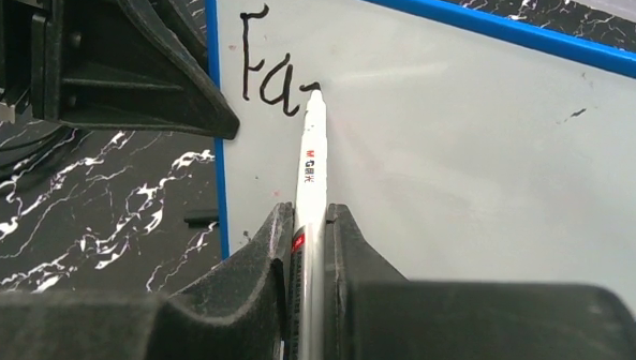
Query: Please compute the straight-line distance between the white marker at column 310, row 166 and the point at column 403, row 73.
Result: Looks like 5.2 cm.
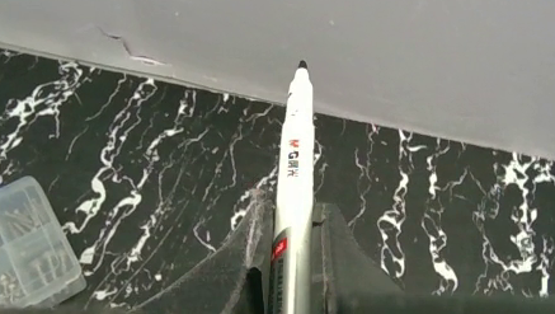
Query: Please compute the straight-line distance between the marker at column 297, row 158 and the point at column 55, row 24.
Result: Looks like 69.4 cm.
